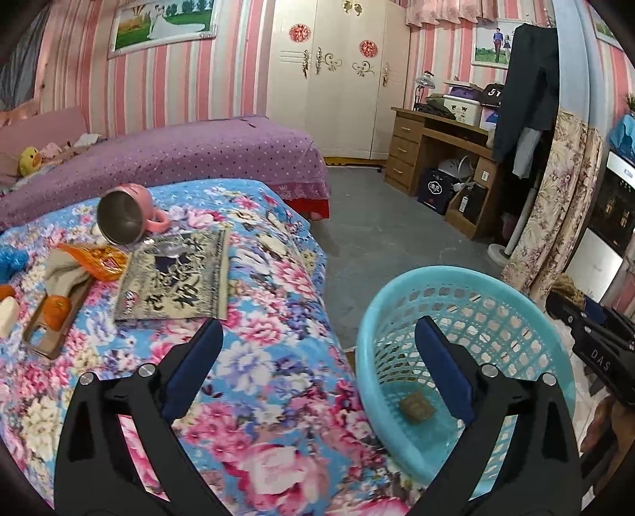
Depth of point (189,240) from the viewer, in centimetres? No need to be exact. 22
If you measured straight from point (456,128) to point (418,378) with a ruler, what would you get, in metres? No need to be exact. 1.80
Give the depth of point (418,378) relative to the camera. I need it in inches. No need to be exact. 13
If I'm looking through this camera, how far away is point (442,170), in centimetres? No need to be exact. 176
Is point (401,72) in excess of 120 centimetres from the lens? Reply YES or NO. YES
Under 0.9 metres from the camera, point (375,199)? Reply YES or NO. NO
